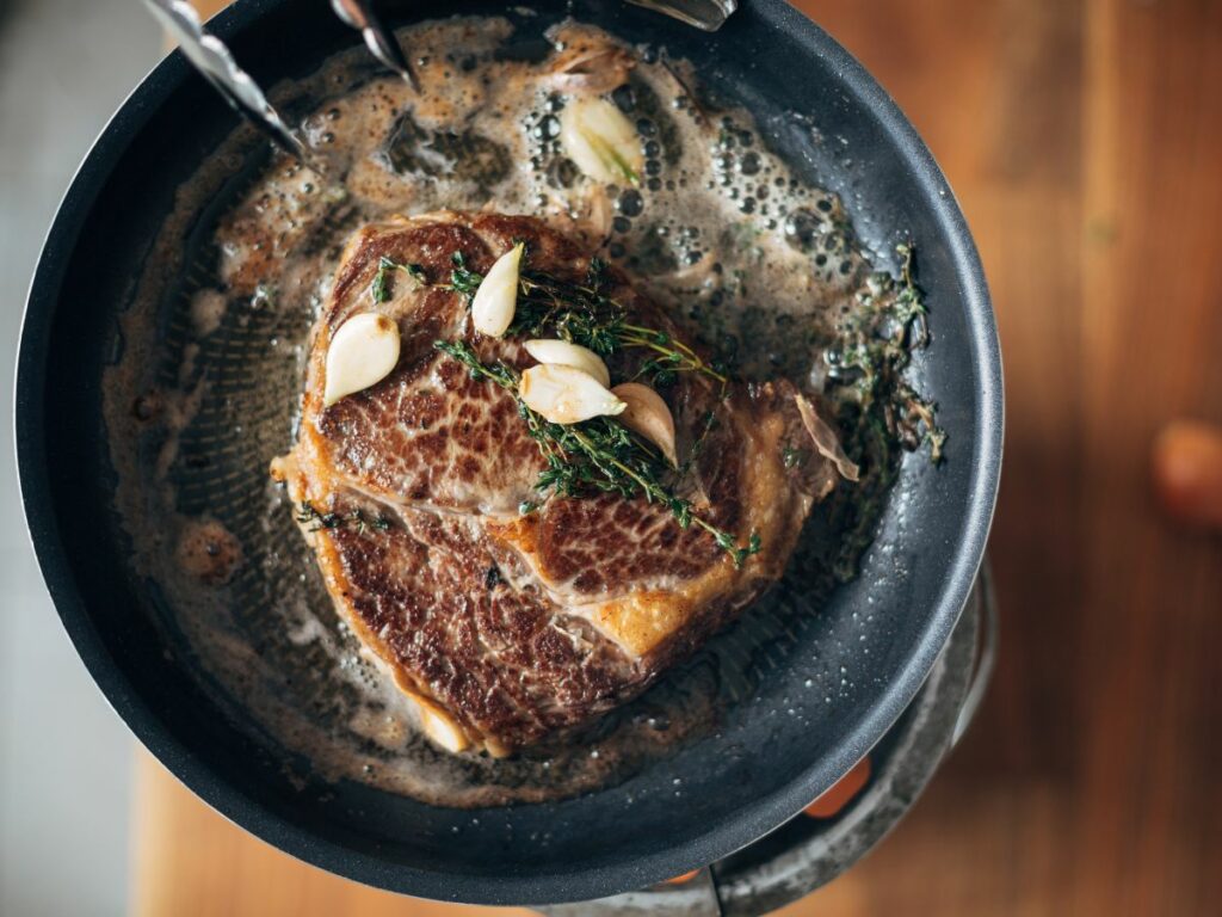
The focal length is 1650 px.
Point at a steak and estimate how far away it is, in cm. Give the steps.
Location: (468, 481)
Opposite edges: (312, 355), (708, 633)
Size in the image = sqrt((708 - 312)^2 + (633 - 355)^2) = 484 px
Actual size ≈ 14.0 cm
Depth = focal length * actual size / size in the image = 1650 * 14.0 / 484 = 47.7 cm
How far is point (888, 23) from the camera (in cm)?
55.2
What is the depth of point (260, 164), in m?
0.508
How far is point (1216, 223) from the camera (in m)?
0.561
